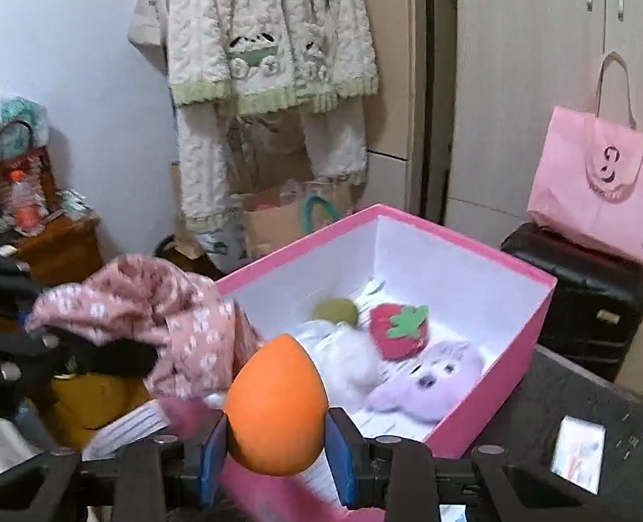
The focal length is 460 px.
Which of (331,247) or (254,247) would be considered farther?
(254,247)

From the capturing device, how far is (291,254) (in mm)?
416

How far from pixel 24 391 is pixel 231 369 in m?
0.087

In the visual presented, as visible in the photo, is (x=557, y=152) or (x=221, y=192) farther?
(x=221, y=192)

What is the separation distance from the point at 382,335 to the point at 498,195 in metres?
0.830

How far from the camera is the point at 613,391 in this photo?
0.402 meters

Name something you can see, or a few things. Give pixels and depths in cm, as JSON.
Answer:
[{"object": "purple plush", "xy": [431, 379], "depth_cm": 36.6}, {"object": "fluffy robe", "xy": [273, 26], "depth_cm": 99.4}, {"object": "orange egg-shaped sponge", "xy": [276, 405], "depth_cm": 13.3}, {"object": "black case", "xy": [581, 313], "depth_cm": 86.6}, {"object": "strawberry plush", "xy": [397, 330], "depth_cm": 42.8}, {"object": "white fluffy toy", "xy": [346, 361], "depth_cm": 37.6}]

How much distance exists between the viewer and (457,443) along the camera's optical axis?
0.308 meters

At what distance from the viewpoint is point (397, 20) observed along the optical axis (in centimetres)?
116.9

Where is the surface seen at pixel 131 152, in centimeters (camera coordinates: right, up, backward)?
(-65.5, 39.7, -153.0)

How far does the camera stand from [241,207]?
1366 mm

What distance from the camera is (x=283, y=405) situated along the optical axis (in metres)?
0.134

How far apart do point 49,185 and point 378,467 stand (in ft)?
4.268

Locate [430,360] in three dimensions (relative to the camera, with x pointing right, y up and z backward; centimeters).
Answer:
(9.2, -8.1, -38.3)

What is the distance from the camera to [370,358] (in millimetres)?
381

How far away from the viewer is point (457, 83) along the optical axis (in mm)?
1063

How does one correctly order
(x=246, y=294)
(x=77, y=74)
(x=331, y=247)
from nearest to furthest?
(x=246, y=294), (x=331, y=247), (x=77, y=74)

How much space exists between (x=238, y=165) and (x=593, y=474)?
153.2 centimetres
